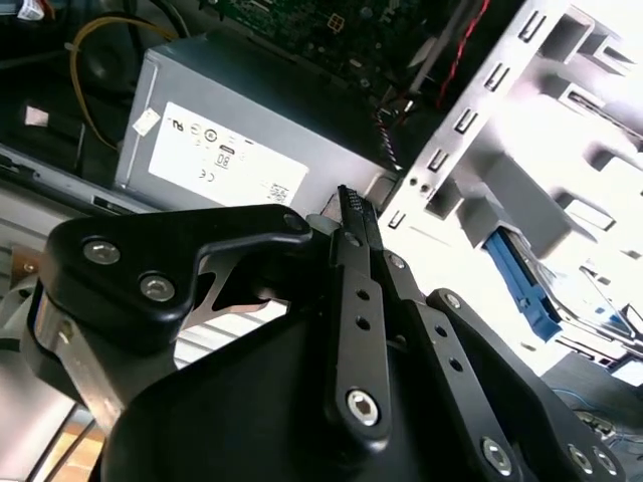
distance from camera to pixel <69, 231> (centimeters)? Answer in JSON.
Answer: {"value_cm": 7.6}
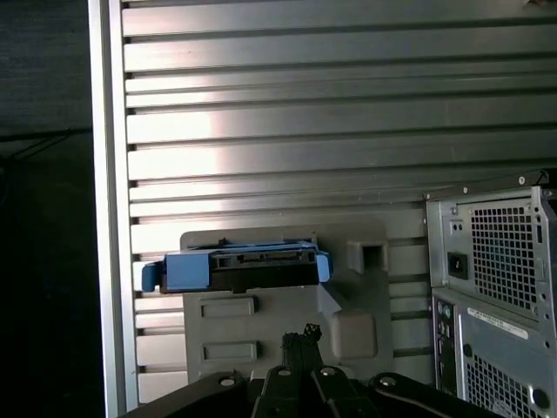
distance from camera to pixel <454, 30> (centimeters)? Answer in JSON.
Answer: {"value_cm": 37.3}
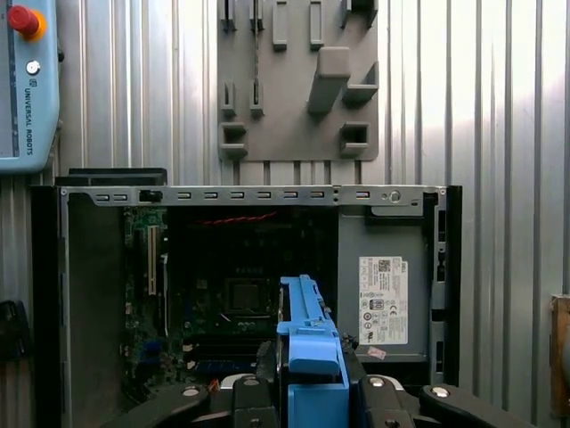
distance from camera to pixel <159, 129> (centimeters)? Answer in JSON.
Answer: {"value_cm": 45.7}
